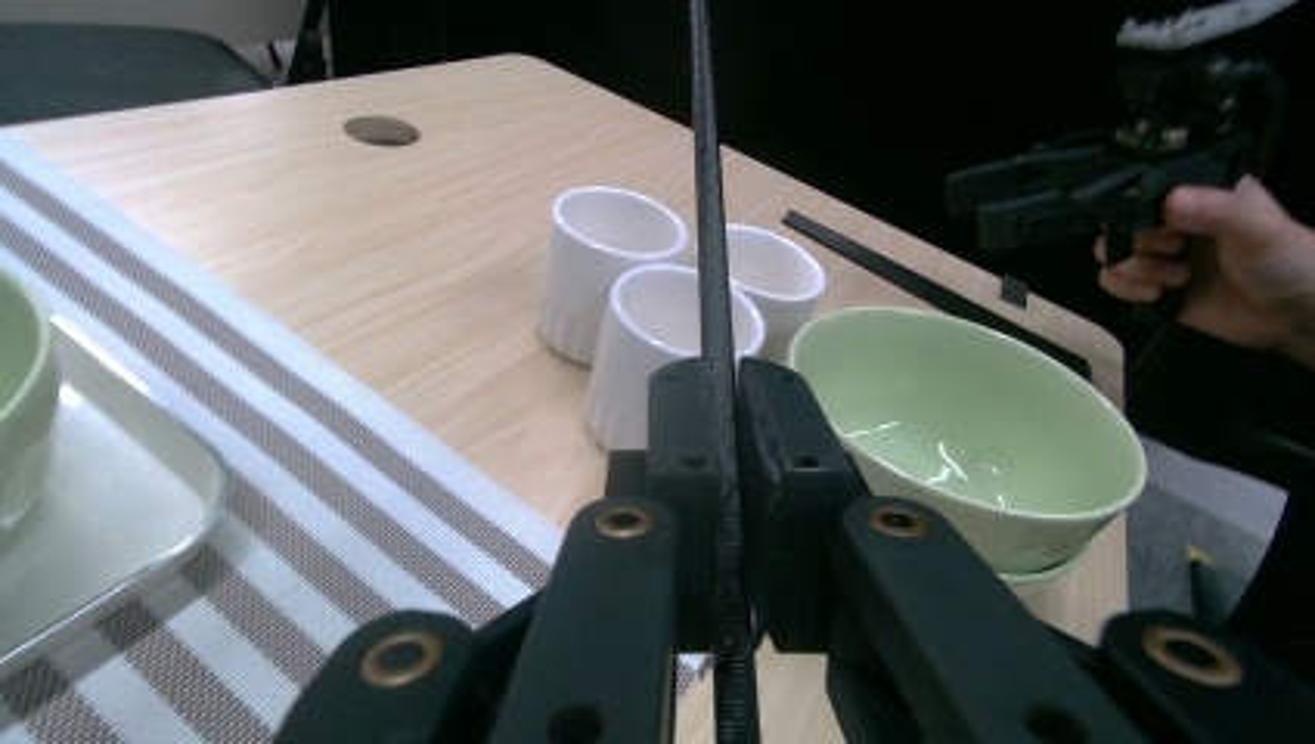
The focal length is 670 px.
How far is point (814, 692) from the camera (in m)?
0.232
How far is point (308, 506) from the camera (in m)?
0.236
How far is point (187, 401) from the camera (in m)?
0.256
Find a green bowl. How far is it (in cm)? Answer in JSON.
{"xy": [972, 426], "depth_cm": 28.9}
